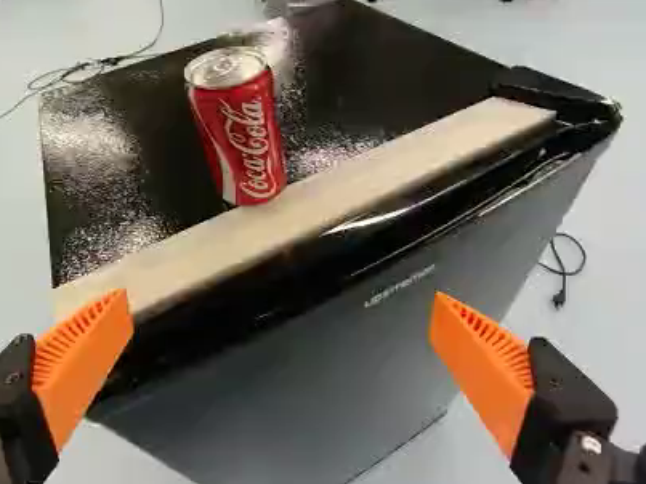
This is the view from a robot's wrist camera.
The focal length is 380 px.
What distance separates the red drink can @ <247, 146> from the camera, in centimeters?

It's 25.7 cm away.

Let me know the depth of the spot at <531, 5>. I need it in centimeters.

The depth is 253.2 cm.

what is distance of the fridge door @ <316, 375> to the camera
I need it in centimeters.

Close to 35.9 cm.

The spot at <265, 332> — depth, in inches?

About 10.4 in from the camera.

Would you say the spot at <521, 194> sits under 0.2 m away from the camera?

no

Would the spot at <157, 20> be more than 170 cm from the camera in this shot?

yes

